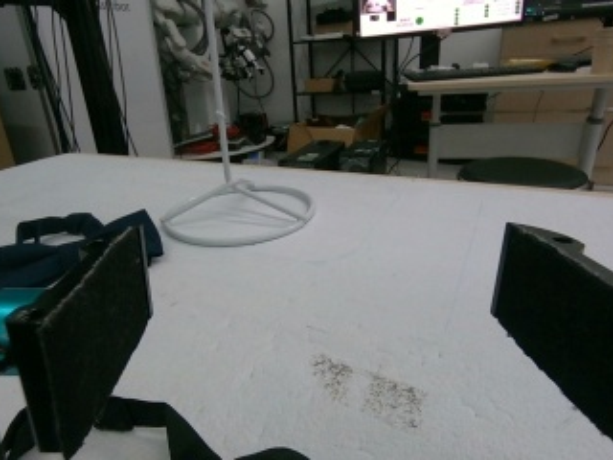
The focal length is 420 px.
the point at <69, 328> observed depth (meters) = 0.06
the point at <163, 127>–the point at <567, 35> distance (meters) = 2.17
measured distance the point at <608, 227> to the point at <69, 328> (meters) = 0.36
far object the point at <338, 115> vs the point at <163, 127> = point at <338, 115>
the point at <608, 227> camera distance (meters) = 0.31
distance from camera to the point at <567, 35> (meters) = 2.08
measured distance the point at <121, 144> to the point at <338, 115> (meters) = 1.91
